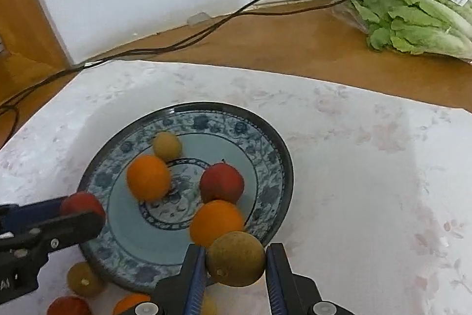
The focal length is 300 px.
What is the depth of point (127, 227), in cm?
22.1
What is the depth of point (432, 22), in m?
0.291
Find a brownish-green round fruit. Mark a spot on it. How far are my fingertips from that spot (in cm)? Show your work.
Where the fingertips would meet: pixel (236, 259), depth ≈ 12.9 cm
Brownish-green round fruit: pixel (236, 259), depth ≈ 11.3 cm
Ahead = object depth − fingertip depth = 11.3 − 12.9 = -1.6 cm
Right of the fingertips ≈ 0.0 cm
Down from the fingertips ≈ -0.5 cm
Distance = √(ahead² + right² + down²) = √((-1.6)² + 0.0² + (-0.5)²) = 1.7 cm
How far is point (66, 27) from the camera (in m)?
0.402
